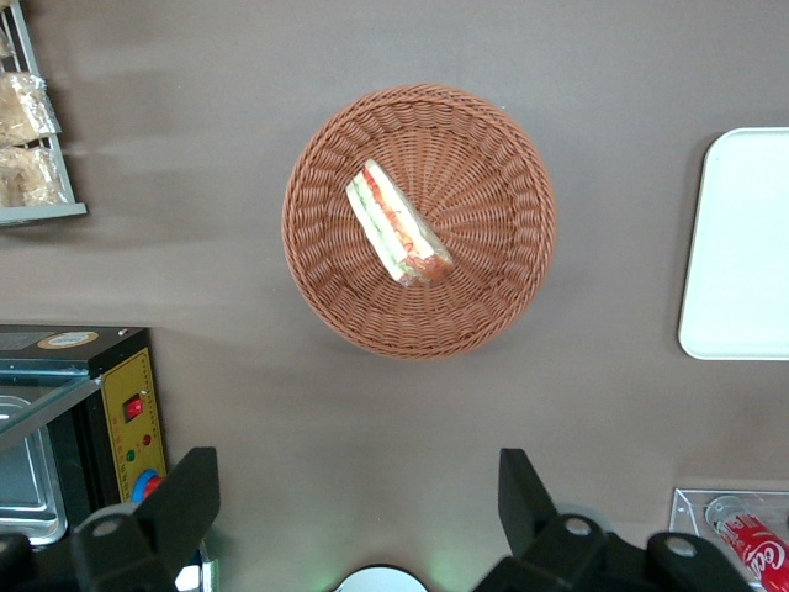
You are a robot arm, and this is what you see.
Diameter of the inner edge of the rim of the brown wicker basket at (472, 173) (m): 0.27 meters
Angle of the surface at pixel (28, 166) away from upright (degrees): 77 deg
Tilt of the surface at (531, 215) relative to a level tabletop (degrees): 64 deg
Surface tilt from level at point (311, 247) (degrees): 60 deg
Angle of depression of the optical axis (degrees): 75 deg
